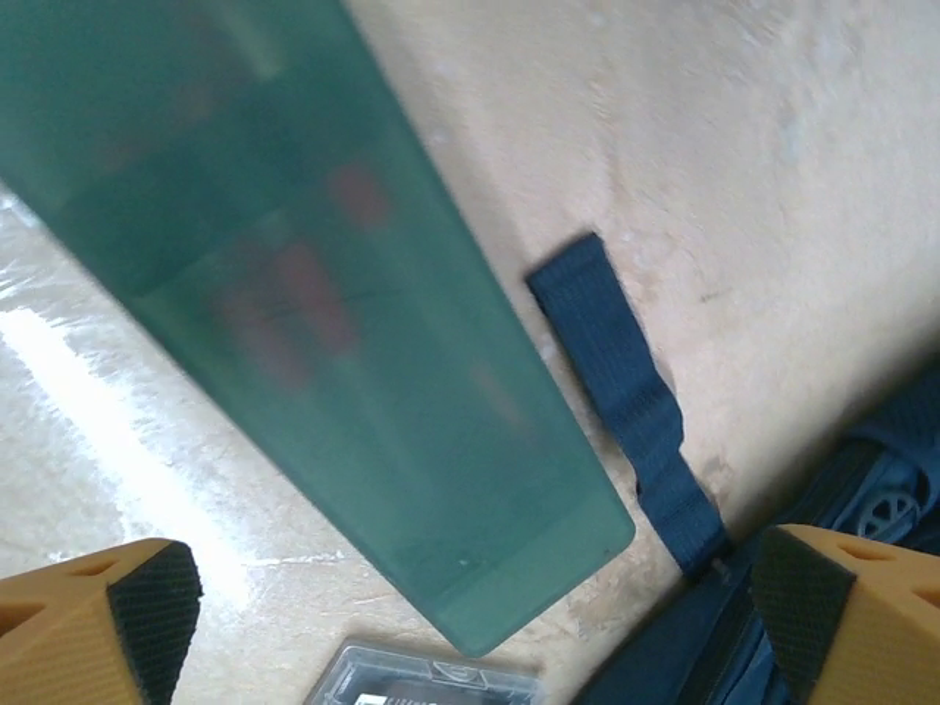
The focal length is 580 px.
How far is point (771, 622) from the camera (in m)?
0.089
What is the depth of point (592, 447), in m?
0.192
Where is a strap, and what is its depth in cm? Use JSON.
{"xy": [624, 411], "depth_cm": 18.9}
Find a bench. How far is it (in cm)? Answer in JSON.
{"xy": [733, 175], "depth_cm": 17.2}
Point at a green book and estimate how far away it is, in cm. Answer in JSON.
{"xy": [340, 323], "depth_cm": 14.1}
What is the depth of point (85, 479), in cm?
13.9
